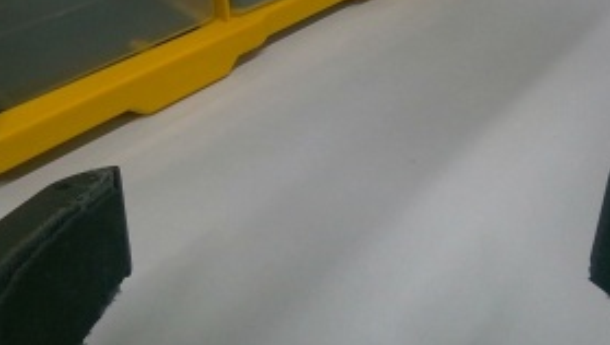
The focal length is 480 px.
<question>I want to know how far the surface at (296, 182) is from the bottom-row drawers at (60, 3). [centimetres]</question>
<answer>11.7 cm</answer>
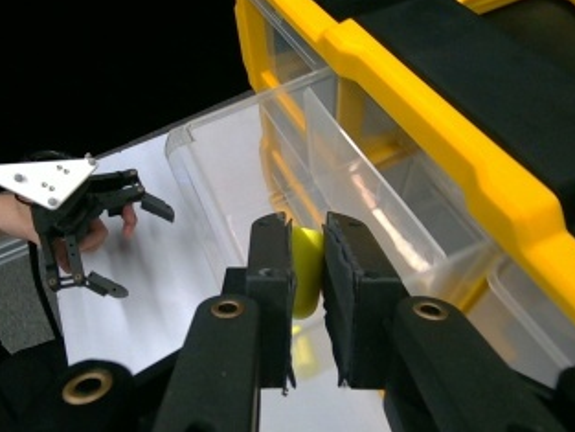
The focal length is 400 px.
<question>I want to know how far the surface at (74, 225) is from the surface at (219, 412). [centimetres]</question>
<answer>39.8 cm</answer>
